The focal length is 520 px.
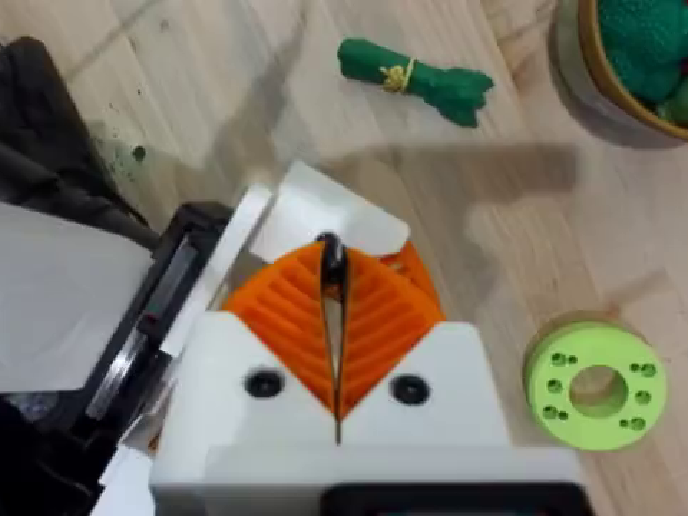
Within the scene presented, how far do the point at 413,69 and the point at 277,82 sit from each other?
0.095m

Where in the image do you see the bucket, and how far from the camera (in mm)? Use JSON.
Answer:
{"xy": [664, 99], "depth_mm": 300}

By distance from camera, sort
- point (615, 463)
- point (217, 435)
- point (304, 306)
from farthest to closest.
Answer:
1. point (615, 463)
2. point (304, 306)
3. point (217, 435)

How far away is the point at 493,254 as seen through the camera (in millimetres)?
375

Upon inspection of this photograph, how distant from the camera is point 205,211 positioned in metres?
0.192

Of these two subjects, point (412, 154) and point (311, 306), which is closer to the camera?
point (311, 306)

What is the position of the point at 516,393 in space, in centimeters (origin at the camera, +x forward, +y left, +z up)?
(39.2, -12.7, -10.0)

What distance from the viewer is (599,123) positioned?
354mm

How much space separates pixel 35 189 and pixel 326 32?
0.760 feet

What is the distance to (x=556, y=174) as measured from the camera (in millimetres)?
362

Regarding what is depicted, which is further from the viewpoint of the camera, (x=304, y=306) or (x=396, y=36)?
(x=396, y=36)

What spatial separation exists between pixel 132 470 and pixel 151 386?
36mm

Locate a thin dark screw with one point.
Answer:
(331, 270)

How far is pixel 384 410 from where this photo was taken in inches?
4.32

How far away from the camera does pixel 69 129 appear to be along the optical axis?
0.377m

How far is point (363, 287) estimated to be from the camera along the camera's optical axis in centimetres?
15.5

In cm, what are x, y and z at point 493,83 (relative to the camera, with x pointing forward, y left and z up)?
(35.1, -9.9, 11.6)

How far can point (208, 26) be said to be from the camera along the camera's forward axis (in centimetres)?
36.3

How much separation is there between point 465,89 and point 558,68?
0.066 m
